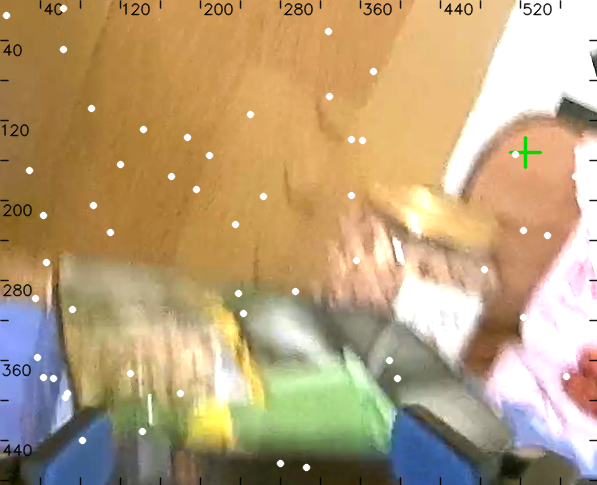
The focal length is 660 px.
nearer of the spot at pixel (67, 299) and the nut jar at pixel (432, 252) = the spot at pixel (67, 299)
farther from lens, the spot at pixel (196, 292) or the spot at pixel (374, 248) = the spot at pixel (374, 248)
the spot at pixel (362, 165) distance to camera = 458 millimeters
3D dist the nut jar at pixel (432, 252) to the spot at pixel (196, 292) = 155 millimeters
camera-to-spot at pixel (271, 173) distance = 438 millimeters
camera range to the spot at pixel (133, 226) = 421 millimeters
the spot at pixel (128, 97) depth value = 380 millimeters
